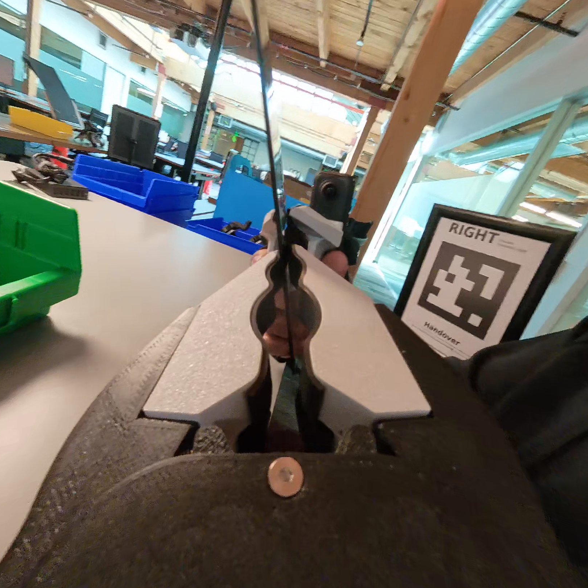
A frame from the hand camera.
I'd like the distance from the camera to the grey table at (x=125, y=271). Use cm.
38.9 centimetres.

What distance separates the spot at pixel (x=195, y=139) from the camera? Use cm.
146.8 centimetres.

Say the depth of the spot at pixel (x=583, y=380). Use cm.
29.8 centimetres.

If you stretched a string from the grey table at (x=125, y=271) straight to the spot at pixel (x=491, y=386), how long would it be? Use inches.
19.6 inches.

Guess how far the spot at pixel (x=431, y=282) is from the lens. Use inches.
25.4 inches.

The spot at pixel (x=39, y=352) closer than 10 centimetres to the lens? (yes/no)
No.

